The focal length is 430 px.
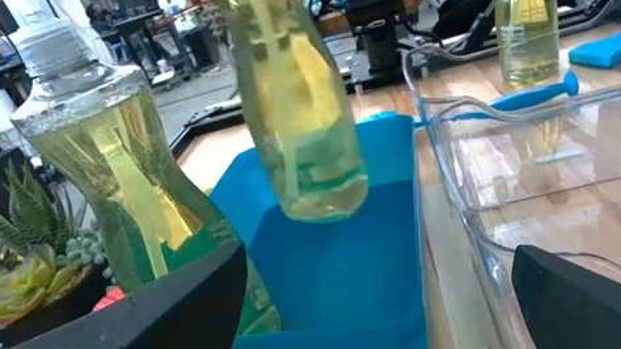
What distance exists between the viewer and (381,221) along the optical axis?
15.49 inches

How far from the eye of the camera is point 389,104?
648 millimetres

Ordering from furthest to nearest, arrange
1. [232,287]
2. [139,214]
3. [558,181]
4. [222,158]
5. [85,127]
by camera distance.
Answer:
[222,158]
[558,181]
[139,214]
[85,127]
[232,287]

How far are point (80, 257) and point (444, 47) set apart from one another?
65.9 centimetres

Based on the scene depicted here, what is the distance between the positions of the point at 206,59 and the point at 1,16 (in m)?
2.33

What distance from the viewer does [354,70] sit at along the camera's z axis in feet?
2.57

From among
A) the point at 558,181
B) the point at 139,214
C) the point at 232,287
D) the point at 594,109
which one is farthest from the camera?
the point at 558,181

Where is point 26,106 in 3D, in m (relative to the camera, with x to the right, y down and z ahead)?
(-0.131, -0.031, 0.210)

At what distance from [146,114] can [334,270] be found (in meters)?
0.20

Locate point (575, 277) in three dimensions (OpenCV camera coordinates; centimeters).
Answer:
(5.4, 2.1, 8.1)

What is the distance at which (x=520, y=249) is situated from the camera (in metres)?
0.10

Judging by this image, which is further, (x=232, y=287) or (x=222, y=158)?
(x=222, y=158)

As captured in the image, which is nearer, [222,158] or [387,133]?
[387,133]

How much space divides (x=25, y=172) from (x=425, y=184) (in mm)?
363

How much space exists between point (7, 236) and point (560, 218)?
44.3 centimetres

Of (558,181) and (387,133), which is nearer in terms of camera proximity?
(558,181)

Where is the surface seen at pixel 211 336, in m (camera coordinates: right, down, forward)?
(-0.019, 0.032, 0.084)

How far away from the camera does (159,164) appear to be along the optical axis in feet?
0.75

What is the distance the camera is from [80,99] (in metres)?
0.20

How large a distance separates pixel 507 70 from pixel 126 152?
0.53 m

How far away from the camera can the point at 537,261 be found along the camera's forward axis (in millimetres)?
92

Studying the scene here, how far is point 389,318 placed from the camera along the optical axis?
0.950ft

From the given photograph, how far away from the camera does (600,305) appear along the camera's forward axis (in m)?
0.07
